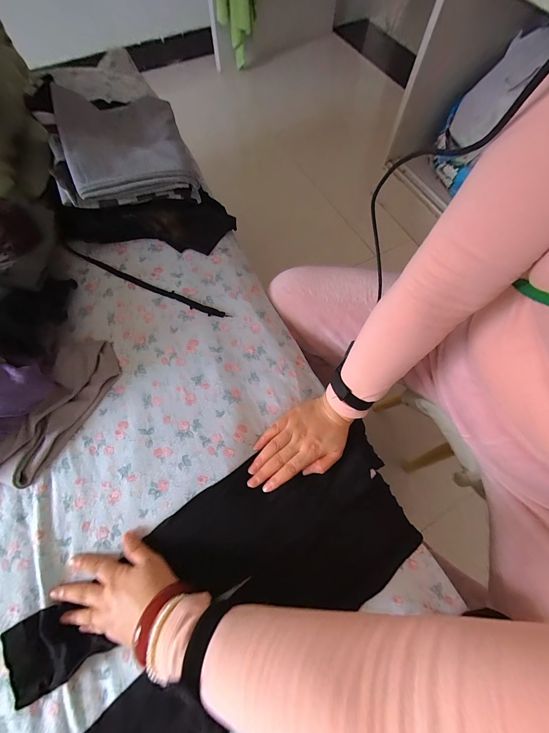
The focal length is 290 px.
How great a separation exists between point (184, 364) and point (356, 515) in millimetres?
324

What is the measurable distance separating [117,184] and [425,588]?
703 mm

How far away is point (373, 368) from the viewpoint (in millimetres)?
344

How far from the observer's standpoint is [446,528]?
74.4cm

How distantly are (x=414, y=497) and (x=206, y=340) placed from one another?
74.5 centimetres

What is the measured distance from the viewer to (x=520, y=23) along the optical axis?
2.842 feet

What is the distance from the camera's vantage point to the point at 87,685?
320 millimetres

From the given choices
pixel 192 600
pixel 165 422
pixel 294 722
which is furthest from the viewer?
pixel 165 422

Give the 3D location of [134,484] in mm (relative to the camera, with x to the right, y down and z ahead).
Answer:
(-188, 158, 385)

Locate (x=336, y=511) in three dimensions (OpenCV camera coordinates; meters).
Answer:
(0.083, 0.194, 0.387)

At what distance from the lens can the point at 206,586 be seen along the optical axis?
0.34m

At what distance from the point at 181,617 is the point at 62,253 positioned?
0.57m

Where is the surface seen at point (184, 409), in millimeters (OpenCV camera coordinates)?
(-130, 63, 417)

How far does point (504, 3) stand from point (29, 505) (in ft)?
5.22

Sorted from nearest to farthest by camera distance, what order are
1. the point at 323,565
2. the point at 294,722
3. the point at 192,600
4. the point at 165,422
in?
the point at 294,722 < the point at 192,600 < the point at 323,565 < the point at 165,422

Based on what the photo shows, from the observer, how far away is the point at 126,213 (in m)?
0.49

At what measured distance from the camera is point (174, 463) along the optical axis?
15.52 inches

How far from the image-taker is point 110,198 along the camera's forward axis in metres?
0.45

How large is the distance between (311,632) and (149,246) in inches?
22.70

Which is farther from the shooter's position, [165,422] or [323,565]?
[165,422]

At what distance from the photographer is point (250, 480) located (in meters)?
0.40

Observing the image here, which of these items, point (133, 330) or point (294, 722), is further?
point (133, 330)

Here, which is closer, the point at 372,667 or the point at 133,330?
the point at 372,667
